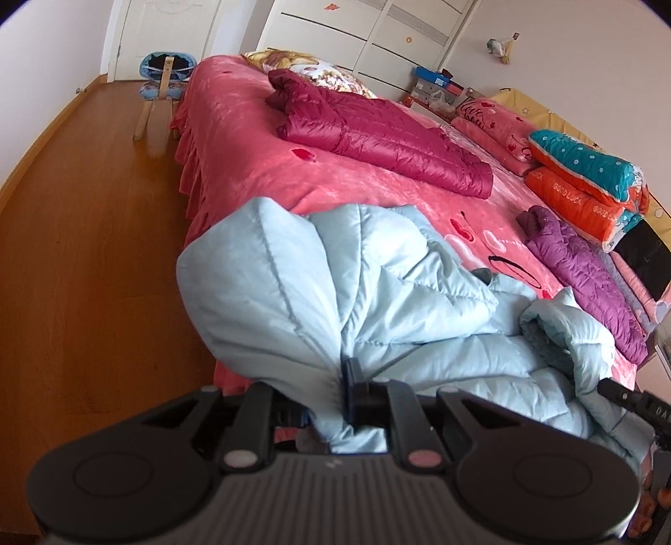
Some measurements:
<question>Which is further into the scene, the spot at pixel column 494, row 97 or the folded dark red jacket at column 378, row 134?</question>
<answer>the spot at pixel column 494, row 97</answer>
<question>What's the depth to the purple jacket at column 587, row 268?</question>
<answer>approx. 0.571 m</answer>
<question>Ranking the small chair at column 162, row 84 and the pink bed at column 252, row 138 by distance from the camera, which comes out farther?</question>
<answer>the small chair</answer>
<question>Which one is deeper in the image, the spot at pixel column 206, row 397 or the spot at pixel column 391, row 155?</question>
<answer>the spot at pixel column 391, row 155</answer>
<question>So how far is the pink bed at column 252, row 138 from the small chair at column 162, row 84?</question>
<answer>approx. 1.020 m</answer>
<question>How far is the spot at pixel column 298, row 53 from me, looking through this camera?</question>
<answer>approx. 0.786 m</answer>
